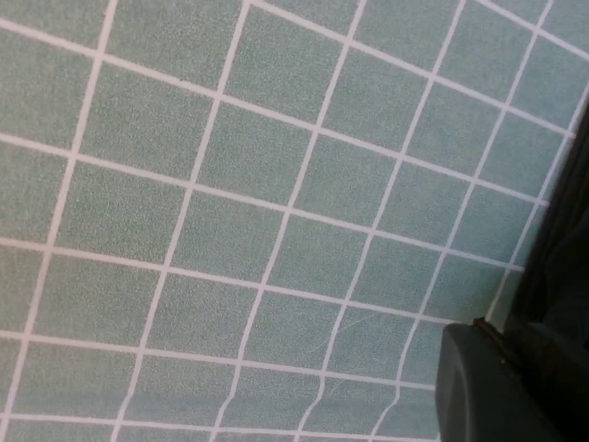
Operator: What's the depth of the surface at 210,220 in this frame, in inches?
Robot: 9.7 inches.
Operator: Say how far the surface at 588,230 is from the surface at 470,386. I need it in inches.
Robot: 10.0 inches.
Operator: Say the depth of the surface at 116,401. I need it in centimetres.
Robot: 25.3 centimetres.
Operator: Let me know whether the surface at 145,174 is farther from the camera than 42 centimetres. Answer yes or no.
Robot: No.
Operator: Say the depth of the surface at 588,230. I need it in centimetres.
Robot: 31.0 centimetres.
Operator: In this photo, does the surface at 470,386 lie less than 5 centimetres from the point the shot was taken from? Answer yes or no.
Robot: No.
